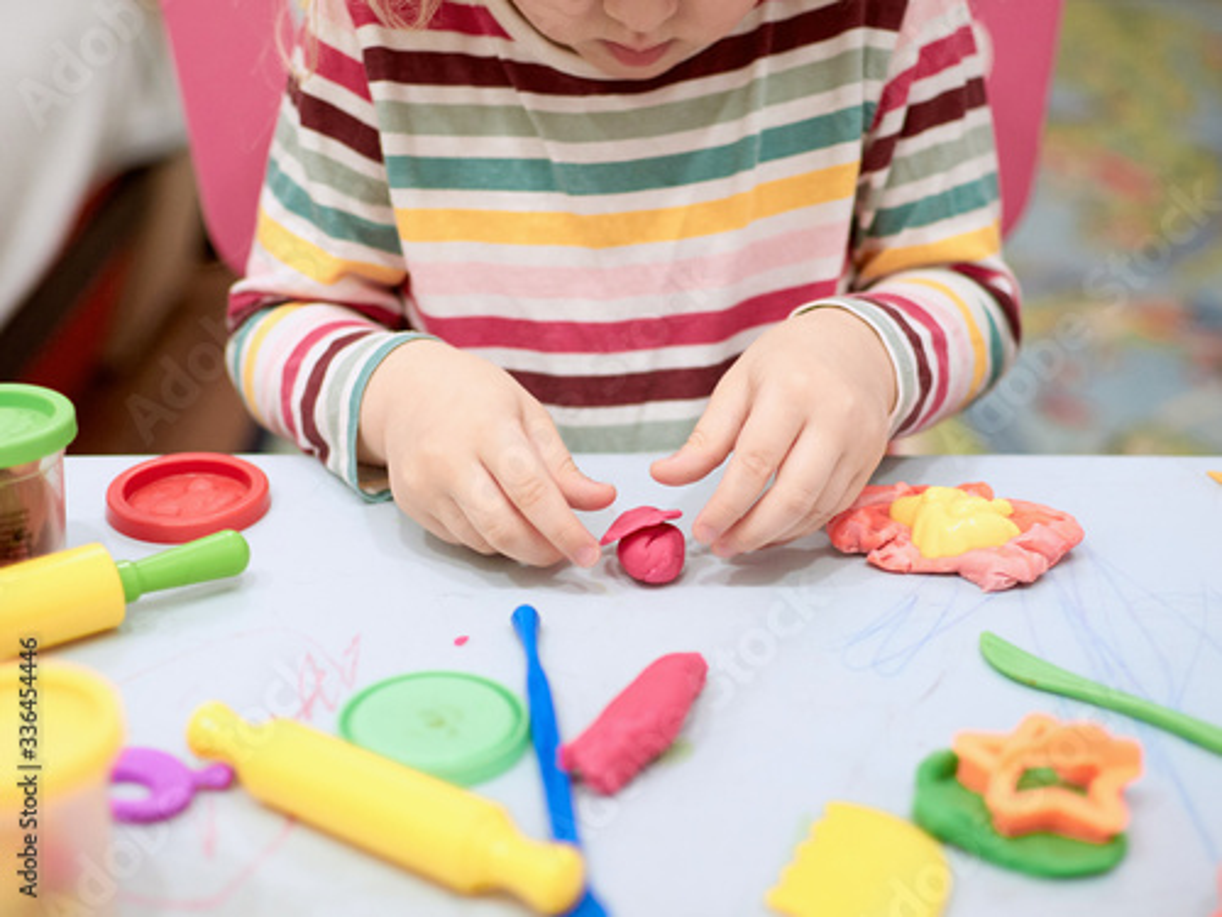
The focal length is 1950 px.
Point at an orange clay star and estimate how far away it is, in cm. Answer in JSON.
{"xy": [1066, 761], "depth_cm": 65.3}
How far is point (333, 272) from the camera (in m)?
0.965
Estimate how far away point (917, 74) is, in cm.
96.1
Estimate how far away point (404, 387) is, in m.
0.839
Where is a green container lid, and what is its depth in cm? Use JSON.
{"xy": [441, 725], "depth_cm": 68.0}
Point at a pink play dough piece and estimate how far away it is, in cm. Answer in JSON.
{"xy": [969, 563], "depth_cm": 77.1}
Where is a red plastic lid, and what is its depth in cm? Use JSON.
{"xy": [186, 497], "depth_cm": 83.1}
